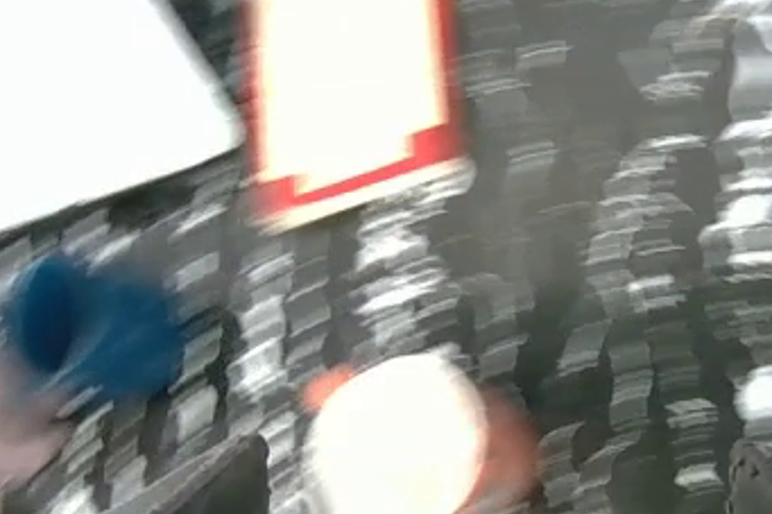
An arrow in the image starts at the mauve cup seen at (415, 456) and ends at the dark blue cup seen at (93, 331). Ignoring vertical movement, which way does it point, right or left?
Left
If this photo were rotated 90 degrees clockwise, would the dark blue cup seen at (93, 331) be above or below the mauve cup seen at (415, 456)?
Above
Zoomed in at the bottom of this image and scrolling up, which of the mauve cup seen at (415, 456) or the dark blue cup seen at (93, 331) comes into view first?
The mauve cup
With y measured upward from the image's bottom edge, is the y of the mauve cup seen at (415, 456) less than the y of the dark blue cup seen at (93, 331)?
Yes
